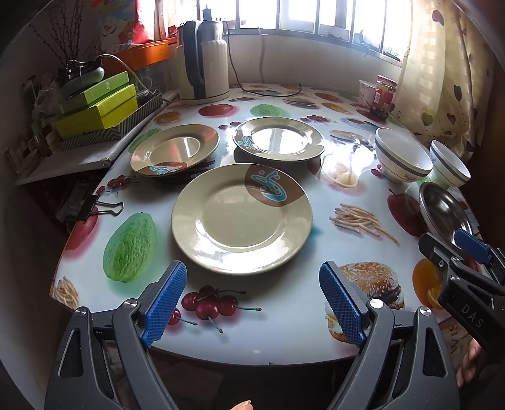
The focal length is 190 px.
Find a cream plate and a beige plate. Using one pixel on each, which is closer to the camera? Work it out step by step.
Cream plate: pixel (277, 138), depth ≈ 30.4 cm
Beige plate: pixel (240, 218), depth ≈ 20.5 cm
Compare the depths: 20.5 < 30.4
Closer to the camera: beige plate
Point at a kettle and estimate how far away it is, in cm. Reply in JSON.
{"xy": [205, 60], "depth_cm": 35.7}
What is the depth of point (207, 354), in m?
0.123
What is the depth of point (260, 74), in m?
0.586
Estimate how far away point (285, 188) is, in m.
0.224
